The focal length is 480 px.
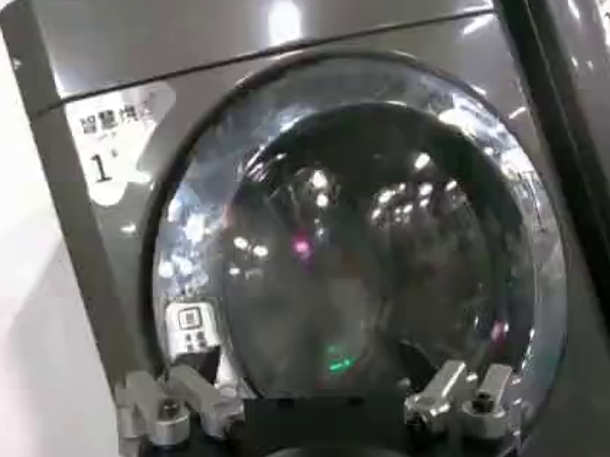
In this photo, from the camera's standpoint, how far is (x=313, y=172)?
593 mm

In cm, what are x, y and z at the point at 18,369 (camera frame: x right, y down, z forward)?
(-64.5, 31.7, 103.3)

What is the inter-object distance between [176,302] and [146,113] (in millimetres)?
206

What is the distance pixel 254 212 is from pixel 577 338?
0.511m

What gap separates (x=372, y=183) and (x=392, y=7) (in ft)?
0.773

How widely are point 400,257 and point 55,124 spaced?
42.9 centimetres

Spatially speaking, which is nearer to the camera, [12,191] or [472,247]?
[472,247]

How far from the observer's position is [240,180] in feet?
1.748

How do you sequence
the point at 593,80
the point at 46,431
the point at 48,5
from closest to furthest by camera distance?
1. the point at 48,5
2. the point at 593,80
3. the point at 46,431

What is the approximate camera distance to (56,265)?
3.604 feet

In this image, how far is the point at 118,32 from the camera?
0.509m

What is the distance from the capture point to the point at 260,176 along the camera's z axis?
1.810ft

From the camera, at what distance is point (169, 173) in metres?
0.510

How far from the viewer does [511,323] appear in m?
0.614

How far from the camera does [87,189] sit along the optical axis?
48.7 cm

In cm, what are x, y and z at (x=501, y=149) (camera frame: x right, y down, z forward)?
(24.7, -10.0, 60.9)

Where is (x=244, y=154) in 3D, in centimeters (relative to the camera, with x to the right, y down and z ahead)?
(-6.8, -8.2, 53.2)

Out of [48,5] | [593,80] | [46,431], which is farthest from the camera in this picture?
[46,431]

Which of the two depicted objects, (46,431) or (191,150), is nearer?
(191,150)

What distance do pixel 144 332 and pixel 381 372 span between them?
0.286 metres

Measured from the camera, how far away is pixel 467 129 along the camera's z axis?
1.968 feet

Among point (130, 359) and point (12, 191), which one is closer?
point (130, 359)

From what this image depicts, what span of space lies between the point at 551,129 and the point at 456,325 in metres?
0.376
